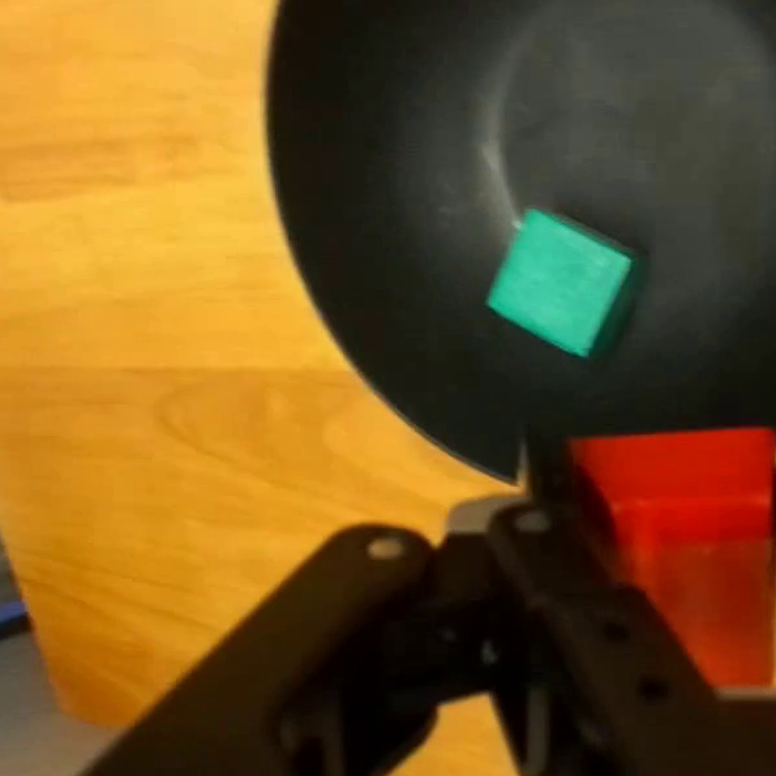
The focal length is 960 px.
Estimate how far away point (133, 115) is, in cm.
38.6
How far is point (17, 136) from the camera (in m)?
0.426
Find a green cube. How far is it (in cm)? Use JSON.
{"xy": [564, 284], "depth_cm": 28.4}
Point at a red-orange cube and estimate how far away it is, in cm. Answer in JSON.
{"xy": [699, 506], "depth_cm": 14.5}
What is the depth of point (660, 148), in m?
0.280
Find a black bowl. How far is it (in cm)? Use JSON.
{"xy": [720, 167], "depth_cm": 27.3}
